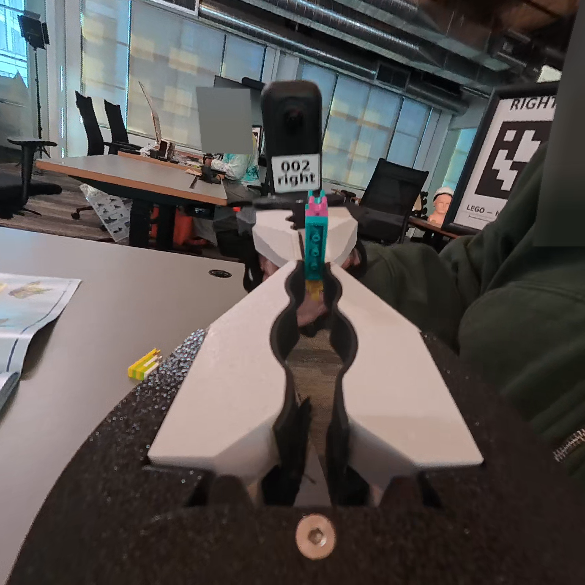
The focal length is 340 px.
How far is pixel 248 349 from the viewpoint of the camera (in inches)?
3.51

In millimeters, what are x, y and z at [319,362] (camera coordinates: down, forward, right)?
(73, 351, 29)

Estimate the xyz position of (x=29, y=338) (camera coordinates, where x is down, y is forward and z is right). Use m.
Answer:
(0.035, 0.264, -0.193)

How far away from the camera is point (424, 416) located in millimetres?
70

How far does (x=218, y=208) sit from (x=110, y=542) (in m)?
3.316

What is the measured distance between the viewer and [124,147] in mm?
2956

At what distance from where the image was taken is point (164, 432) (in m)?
0.069

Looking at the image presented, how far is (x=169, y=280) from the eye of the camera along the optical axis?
1.550ft

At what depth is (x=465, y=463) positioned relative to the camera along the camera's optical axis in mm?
61

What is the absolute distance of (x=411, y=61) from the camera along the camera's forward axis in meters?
4.831

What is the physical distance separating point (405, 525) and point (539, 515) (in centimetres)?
2.4

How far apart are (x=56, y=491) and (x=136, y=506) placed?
1.5cm

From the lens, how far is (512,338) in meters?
0.230

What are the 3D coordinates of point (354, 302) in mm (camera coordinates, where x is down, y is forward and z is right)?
(4, 107, 20)

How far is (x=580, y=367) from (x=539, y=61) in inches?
235.75

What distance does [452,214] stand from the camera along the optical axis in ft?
2.552

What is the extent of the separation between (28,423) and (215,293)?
0.878 feet
